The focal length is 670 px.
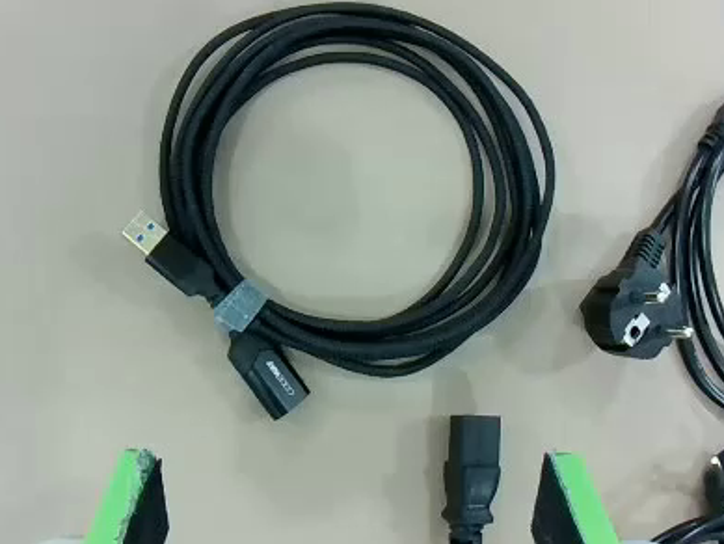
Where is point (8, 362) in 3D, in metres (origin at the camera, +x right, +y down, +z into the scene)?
(-0.134, 0.034, 0.231)

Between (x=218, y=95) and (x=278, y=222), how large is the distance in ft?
0.179

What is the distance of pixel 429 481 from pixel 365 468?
2.7 cm

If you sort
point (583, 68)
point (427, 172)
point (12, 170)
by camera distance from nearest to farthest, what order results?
point (12, 170) < point (427, 172) < point (583, 68)

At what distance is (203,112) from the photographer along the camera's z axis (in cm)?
24.6

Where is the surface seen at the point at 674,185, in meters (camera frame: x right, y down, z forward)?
(0.152, -0.042, 0.303)

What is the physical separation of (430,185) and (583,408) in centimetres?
11.6

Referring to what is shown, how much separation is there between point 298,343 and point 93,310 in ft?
0.259

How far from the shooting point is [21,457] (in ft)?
0.745

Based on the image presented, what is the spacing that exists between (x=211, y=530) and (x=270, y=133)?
15.7 cm

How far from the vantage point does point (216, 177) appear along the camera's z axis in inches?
10.13

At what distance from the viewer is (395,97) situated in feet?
0.912

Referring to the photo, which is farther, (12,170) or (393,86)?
(393,86)

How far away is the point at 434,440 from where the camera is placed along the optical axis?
26.2cm

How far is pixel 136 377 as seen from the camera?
0.791ft

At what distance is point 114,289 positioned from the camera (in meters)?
0.243

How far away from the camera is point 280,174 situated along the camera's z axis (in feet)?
0.863

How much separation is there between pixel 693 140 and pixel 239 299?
0.237 m

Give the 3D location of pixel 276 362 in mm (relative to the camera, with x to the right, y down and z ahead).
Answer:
(-31, 33, 241)

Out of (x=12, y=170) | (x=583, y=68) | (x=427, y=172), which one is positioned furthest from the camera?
(x=583, y=68)

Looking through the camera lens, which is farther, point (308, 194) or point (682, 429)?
point (682, 429)

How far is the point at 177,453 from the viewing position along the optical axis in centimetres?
24.0
